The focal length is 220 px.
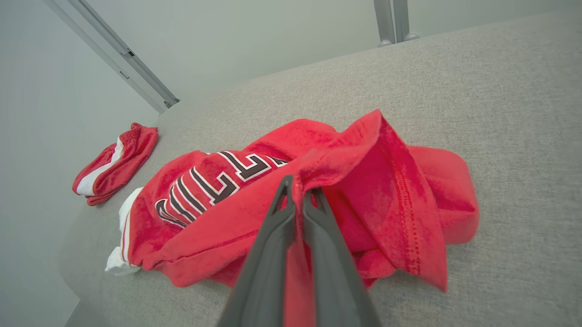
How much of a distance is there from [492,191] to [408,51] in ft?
0.787

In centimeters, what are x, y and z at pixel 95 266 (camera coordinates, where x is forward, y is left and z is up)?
(33.4, 30.3, -16.2)

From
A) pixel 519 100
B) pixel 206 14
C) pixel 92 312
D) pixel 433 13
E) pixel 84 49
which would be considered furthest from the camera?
pixel 84 49

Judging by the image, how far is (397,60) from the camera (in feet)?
1.012

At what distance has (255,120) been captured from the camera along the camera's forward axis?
0.351 metres

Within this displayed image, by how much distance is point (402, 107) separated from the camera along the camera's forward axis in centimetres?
24.2

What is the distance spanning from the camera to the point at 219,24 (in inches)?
28.20

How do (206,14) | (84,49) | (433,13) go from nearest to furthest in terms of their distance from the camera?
(433,13) → (206,14) → (84,49)

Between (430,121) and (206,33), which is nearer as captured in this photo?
(430,121)

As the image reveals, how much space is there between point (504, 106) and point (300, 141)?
18.5cm

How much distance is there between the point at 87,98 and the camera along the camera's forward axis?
2.510ft

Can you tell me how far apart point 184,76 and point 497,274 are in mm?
1098

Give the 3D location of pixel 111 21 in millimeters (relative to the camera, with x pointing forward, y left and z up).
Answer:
(827, 694, 543)

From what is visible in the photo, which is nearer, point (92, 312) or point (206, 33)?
point (92, 312)

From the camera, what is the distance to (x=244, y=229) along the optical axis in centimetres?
14.3

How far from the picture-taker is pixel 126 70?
887 mm

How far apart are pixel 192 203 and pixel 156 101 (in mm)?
997

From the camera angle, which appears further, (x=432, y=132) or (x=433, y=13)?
(x=433, y=13)

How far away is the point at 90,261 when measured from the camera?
0.347m

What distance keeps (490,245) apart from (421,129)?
0.112 meters

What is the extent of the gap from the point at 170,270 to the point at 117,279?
204mm

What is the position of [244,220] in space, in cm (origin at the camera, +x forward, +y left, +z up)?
(14.4, 3.0, -3.7)

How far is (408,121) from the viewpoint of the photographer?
227 mm
